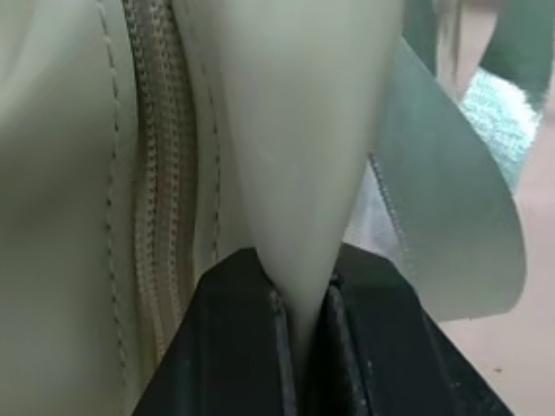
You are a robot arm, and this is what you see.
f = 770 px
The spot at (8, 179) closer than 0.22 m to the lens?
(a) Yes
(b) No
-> a
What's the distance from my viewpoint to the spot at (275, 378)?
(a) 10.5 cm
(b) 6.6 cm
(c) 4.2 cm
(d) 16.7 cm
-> b
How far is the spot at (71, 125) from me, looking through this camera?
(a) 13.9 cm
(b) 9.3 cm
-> b
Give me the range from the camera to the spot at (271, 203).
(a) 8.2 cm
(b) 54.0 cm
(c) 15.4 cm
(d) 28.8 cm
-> a
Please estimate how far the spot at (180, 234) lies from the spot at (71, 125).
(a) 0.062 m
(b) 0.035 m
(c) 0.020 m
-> c
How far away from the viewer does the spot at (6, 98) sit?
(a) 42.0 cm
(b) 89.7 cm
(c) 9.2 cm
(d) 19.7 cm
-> c
